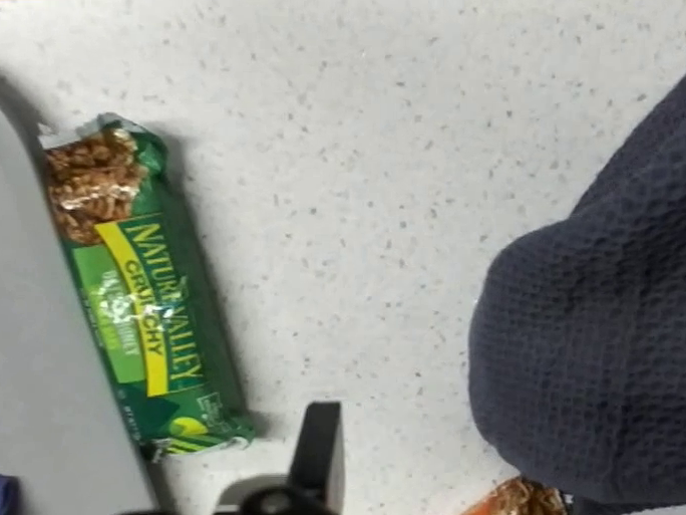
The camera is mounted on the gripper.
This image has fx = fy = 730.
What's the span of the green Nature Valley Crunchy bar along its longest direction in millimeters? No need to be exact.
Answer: 127 millimeters
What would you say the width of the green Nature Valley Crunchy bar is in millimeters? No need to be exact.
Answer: 45 millimeters
